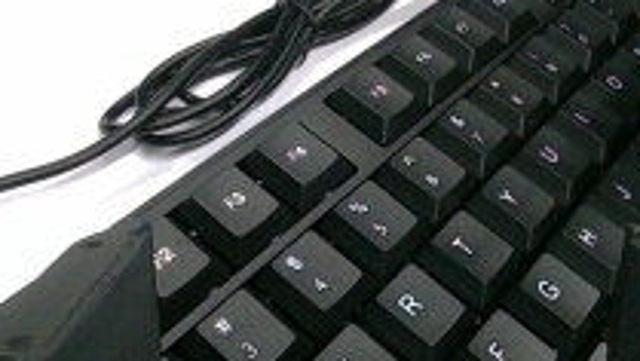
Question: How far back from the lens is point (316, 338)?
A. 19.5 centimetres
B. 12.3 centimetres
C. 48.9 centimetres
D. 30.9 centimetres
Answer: B.

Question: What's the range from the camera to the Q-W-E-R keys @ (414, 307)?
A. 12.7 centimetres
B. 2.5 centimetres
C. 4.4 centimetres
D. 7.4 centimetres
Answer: A.

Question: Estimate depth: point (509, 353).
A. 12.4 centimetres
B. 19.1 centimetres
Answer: A.

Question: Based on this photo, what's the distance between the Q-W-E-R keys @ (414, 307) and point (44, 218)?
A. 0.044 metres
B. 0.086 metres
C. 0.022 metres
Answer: B.

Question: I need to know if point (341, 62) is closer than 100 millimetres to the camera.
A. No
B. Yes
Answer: A.

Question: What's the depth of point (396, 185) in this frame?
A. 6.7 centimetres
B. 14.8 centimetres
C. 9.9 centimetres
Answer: B.

